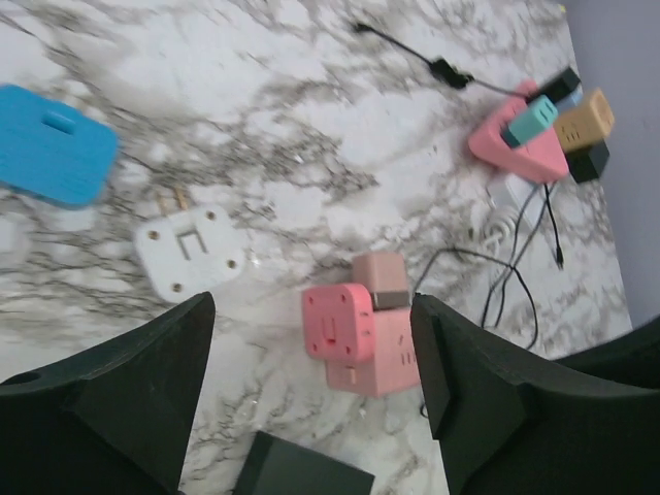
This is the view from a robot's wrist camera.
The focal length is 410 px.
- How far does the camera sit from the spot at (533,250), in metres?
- about 0.551 m
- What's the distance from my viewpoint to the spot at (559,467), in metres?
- about 0.061 m
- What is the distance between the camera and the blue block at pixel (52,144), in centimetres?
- about 22.7 cm
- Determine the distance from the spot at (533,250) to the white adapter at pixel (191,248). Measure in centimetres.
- about 46.6 cm
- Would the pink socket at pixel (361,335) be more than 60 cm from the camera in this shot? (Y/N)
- N
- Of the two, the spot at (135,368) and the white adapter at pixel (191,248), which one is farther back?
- the white adapter at pixel (191,248)
